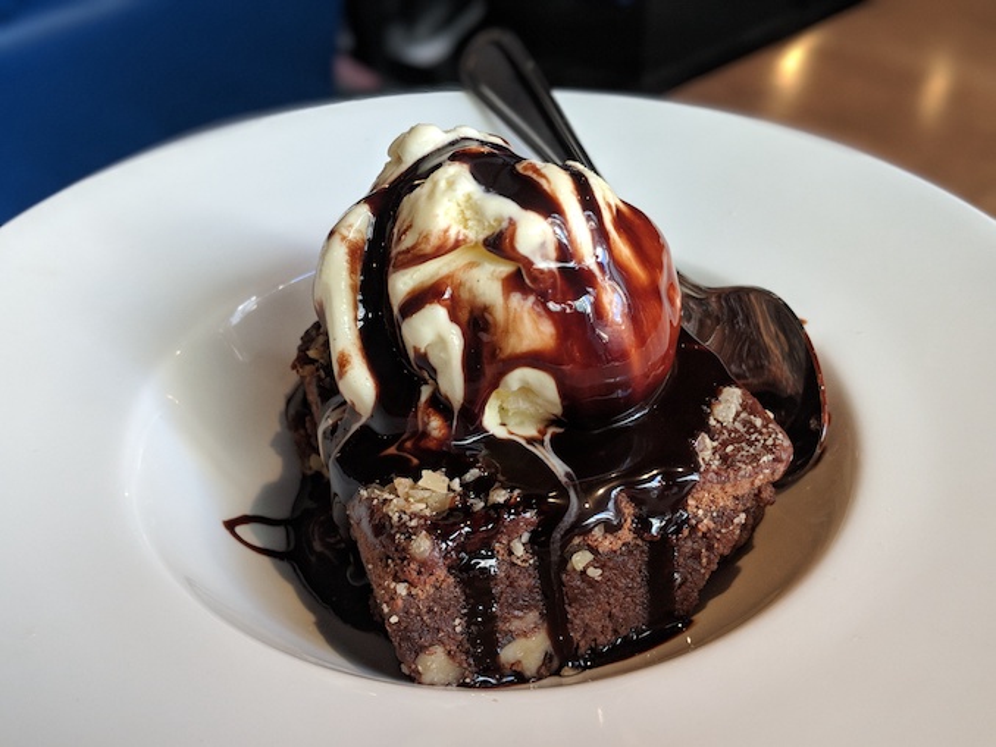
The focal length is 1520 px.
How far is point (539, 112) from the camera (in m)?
0.38
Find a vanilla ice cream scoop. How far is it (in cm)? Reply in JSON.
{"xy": [494, 292], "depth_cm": 27.4}
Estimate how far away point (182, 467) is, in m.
0.31
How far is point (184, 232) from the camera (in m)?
0.35
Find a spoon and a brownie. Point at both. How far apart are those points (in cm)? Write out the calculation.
Spoon: pixel (707, 311), depth ≈ 33.6 cm
Brownie: pixel (544, 562), depth ≈ 27.5 cm
Offset in the image plane ≈ 6.1 cm
Depth offset = 33.6 − 27.5 = 6.1 cm
Total distance = √(offset in the image plane² + depth offset²) = √(6.1² + 6.1²) = 8.6 cm
